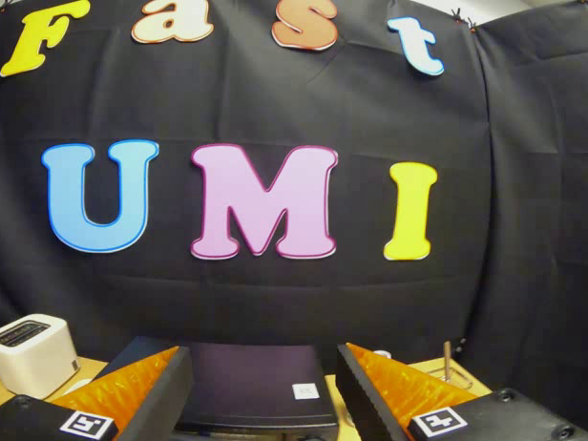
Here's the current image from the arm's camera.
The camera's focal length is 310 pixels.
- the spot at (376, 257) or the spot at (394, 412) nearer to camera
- the spot at (394, 412)
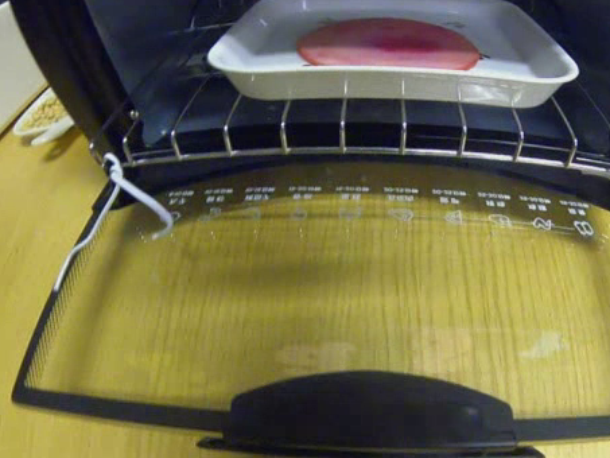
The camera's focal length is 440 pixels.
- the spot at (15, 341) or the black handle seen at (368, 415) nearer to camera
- the black handle seen at (368, 415)
